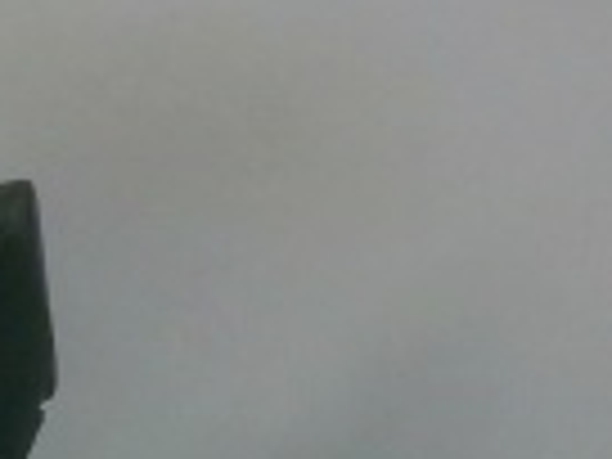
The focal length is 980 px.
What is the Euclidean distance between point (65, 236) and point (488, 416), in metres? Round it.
About 0.08 metres.
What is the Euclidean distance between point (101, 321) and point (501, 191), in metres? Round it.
About 0.08 metres.
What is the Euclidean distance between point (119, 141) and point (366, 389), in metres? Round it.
About 0.07 metres.
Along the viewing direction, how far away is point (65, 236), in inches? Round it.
About 7 inches.
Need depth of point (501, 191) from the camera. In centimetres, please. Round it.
About 20 centimetres.
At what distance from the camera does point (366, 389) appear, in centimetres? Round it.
About 17 centimetres.
